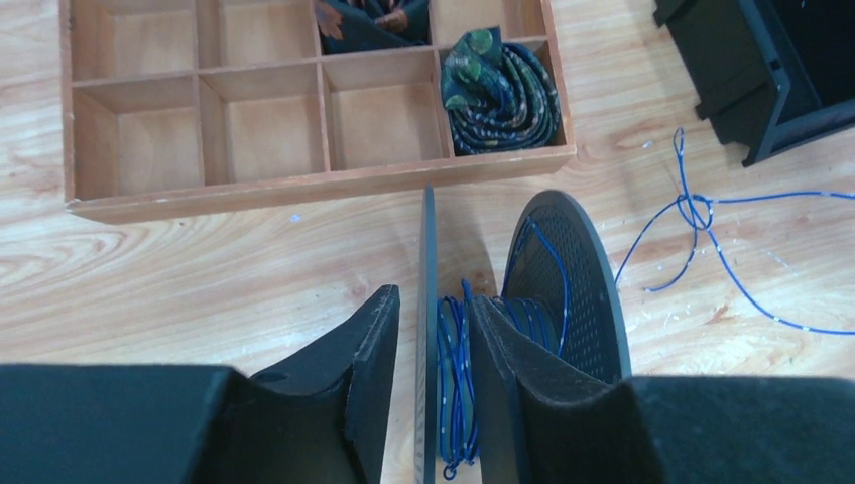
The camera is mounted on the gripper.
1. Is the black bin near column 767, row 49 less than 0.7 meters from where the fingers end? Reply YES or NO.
YES
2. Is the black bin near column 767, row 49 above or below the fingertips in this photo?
above
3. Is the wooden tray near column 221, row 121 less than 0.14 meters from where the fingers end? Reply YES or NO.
NO
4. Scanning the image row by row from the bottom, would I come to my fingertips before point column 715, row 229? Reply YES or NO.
YES
